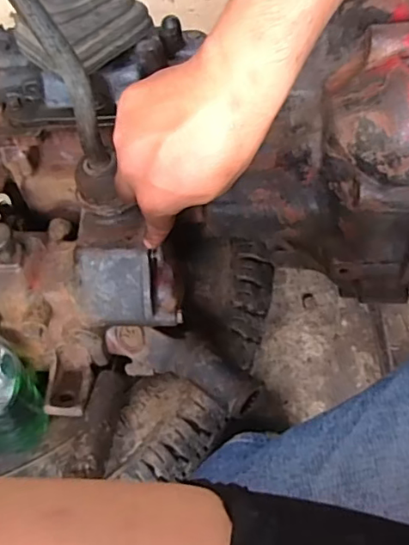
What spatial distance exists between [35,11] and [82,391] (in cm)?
34.5

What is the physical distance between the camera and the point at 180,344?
1.747ft

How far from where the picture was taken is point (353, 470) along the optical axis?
244 millimetres

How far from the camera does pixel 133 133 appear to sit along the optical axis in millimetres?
344

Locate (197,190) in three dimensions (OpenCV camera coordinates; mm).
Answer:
(-5, -53, 348)

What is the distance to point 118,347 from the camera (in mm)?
556

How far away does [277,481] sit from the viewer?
0.242m

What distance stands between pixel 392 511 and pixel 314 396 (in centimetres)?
51.1

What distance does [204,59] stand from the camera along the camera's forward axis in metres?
0.322

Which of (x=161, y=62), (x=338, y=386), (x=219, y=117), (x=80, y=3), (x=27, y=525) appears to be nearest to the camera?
(x=27, y=525)

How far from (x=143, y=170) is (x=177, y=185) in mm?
25

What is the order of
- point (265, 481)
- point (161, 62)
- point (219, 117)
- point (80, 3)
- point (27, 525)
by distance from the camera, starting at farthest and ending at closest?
1. point (161, 62)
2. point (80, 3)
3. point (219, 117)
4. point (265, 481)
5. point (27, 525)

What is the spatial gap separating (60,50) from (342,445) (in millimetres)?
298

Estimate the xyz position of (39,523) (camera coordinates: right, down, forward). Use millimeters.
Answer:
(-44, 67, 146)

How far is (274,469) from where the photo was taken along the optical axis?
25.4cm

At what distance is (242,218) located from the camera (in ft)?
1.617

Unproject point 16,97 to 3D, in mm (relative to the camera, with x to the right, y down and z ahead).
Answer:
(-184, -172, 516)

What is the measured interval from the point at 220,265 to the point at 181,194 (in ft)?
0.941

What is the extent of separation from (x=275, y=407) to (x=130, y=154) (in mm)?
468

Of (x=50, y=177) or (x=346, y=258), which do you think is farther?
(x=50, y=177)

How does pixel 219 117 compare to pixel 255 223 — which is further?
pixel 255 223

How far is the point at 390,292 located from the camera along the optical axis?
0.502 metres

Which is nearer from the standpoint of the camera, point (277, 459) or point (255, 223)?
point (277, 459)
